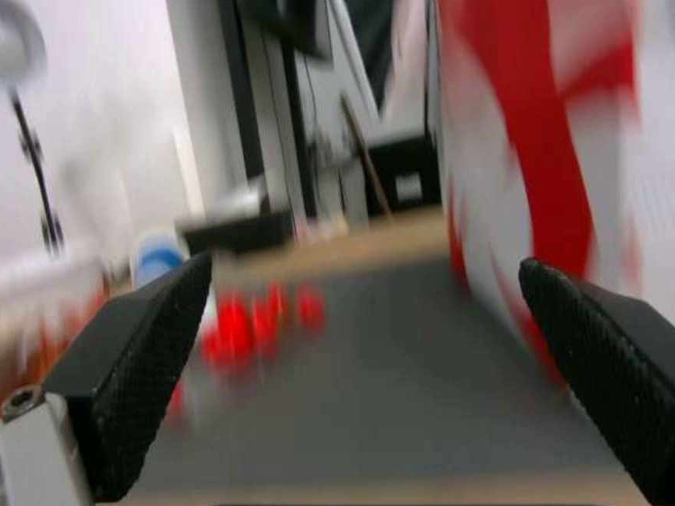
Operator: Report the depth value at the bag at (x=532, y=125). In millimeters, please. Just the number.
Robot: 224
Operator: Out of the spot at (x=306, y=486) and the spot at (x=46, y=82), which is closer in?
Robot: spot at (x=306, y=486)
Operator: Need depth of the spot at (x=370, y=57) from the camera. In millimeters, please. Just the number.
Robot: 1290
